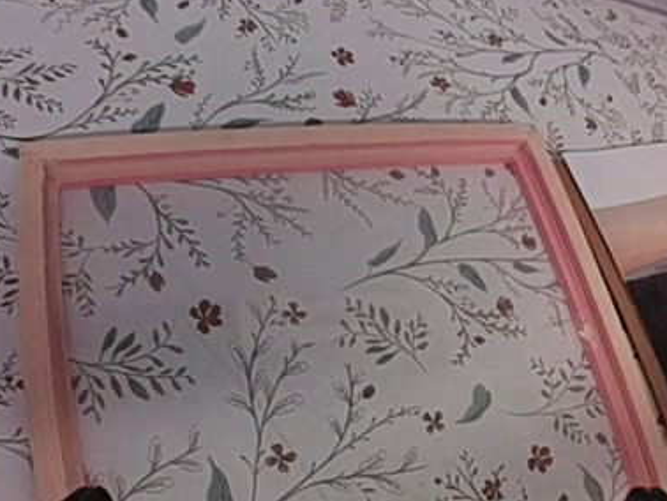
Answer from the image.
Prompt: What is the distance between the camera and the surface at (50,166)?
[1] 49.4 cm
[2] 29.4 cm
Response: 2

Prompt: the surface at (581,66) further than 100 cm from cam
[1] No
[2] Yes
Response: 1

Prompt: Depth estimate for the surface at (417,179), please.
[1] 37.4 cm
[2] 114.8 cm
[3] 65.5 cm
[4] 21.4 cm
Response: 1

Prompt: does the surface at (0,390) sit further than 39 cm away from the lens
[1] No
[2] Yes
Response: 1

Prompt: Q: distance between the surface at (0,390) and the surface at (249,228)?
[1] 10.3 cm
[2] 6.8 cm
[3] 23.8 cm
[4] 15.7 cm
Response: 4

